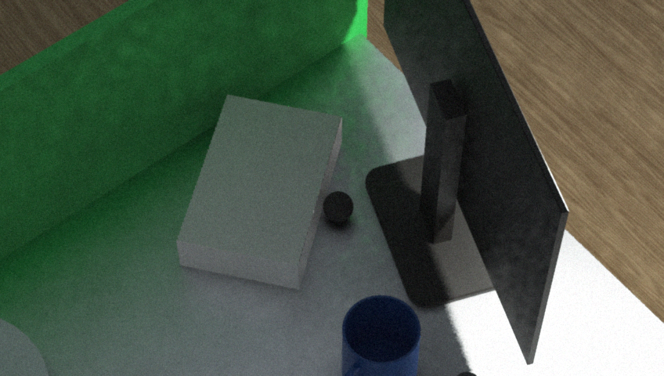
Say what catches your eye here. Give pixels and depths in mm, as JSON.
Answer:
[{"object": "ball", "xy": [337, 206], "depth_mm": 1973}]

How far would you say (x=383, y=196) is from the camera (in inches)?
79.26

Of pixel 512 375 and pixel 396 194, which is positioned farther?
pixel 396 194

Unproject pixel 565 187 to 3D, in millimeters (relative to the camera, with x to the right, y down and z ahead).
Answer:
(426, -1, 2805)

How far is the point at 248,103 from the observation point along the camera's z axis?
2.035m

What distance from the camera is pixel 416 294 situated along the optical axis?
1932 millimetres

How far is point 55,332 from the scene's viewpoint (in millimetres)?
1915

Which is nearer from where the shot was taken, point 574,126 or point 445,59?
point 445,59

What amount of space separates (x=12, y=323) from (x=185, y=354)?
22.4cm

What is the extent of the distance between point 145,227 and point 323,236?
233mm

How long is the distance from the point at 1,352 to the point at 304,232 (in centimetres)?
40.2

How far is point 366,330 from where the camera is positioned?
1881 millimetres

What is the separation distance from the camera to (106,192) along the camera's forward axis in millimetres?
2029

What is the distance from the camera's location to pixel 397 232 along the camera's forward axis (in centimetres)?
198.2

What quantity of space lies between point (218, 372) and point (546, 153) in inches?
44.87

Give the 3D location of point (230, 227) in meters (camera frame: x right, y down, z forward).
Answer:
(-0.127, 0.050, 1.928)

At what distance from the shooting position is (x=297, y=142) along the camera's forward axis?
2.000m
